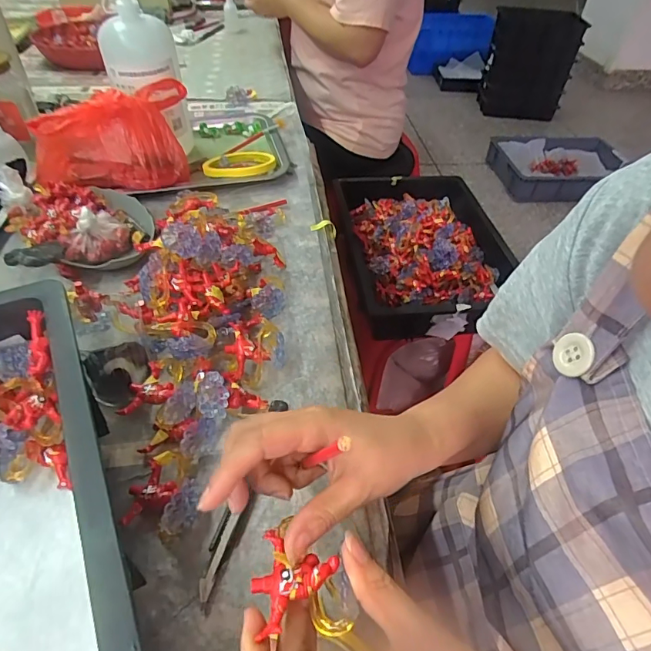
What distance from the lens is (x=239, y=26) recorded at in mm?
1101

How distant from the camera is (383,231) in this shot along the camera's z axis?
89.3cm

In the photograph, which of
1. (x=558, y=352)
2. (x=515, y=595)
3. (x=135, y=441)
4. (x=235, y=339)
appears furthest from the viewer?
(x=235, y=339)

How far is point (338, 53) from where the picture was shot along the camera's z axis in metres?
0.92

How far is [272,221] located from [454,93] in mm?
2286

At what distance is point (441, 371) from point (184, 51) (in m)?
0.93

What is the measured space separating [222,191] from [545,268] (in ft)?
1.44

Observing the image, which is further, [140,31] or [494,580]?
[140,31]

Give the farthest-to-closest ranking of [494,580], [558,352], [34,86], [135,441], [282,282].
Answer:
[34,86]
[282,282]
[135,441]
[494,580]
[558,352]

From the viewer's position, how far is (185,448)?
342 mm

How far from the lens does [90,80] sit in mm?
853

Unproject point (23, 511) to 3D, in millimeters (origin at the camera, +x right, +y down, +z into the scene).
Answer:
(-211, 130, 320)

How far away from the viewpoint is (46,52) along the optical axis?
0.90 m

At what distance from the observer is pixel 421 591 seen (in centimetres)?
38.1

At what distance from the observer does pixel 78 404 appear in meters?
0.29

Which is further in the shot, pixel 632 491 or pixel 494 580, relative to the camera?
pixel 494 580

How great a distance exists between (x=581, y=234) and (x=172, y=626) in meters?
0.34

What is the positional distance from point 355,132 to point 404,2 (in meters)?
0.26

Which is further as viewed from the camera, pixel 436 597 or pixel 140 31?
pixel 140 31

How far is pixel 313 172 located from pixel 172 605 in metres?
0.56

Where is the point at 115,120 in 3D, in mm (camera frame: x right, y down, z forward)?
(-253, -248, 551)

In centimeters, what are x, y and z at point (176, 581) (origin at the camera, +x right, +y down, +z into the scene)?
(-9.8, 16.8, 30.0)

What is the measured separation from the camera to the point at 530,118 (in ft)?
7.55
